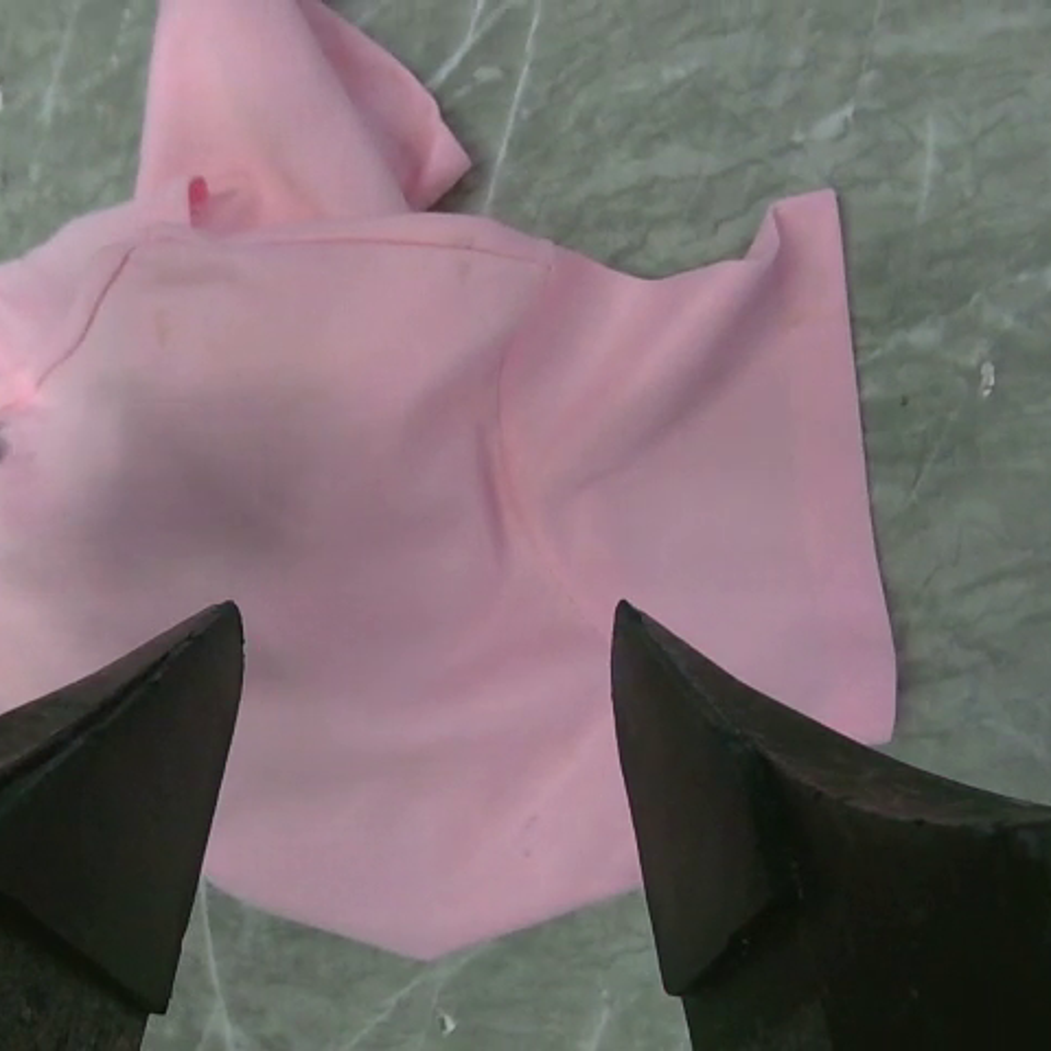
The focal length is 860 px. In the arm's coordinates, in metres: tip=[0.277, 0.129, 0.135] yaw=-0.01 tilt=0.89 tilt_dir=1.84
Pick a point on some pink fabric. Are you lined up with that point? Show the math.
Pink fabric: pixel (384, 425)
Spot straight below the gripper: (572, 568)
Offset right in the picture ≈ -0.048 m
Offset up in the picture ≈ 0.044 m
Picture right, in the arm's axes = (cos(yaw), sin(yaw)) = (cos(-0.01), sin(-0.01)) = (1.000, -0.010)
Picture up, in the arm's axes = (-sin(yaw), cos(yaw)) = (0.010, 1.000)
Move = offset right × picture right + offset up × picture up = -0.048 × (1.000, -0.010) + 0.044 × (0.010, 1.000) = (-0.048, 0.044) m
Goal = tip + move = (0.277, 0.129) + (-0.048, 0.044) = (0.229, 0.173) m
Length of the move = √((-0.048)² + 0.044²) = 0.065 m
Lined up (within 0.02 m)? 0.065 ≥ 0.02, so no
